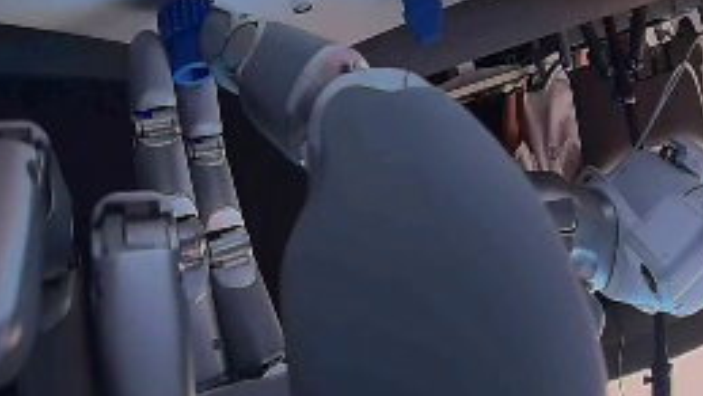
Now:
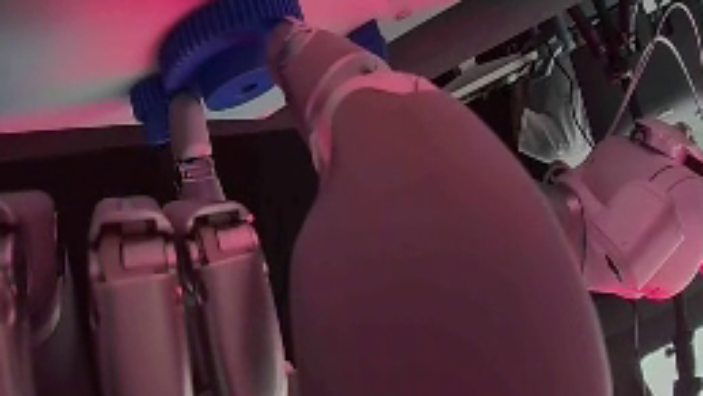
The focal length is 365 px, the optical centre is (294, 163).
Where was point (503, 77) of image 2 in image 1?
[499, 85]
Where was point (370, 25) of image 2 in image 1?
out of view
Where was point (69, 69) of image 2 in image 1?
out of view
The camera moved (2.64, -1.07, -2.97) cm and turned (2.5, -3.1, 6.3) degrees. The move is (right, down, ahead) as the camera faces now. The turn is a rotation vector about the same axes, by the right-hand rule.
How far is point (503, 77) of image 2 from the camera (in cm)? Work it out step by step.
Same point in image 1: (499, 85)
Lens distortion: too large to triangulate
Estimated depth ≈ 141.6 cm
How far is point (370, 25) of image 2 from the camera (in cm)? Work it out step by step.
Same point in image 1: out of view, so can't triangulate
Estimated depth ≈ 20.2 cm
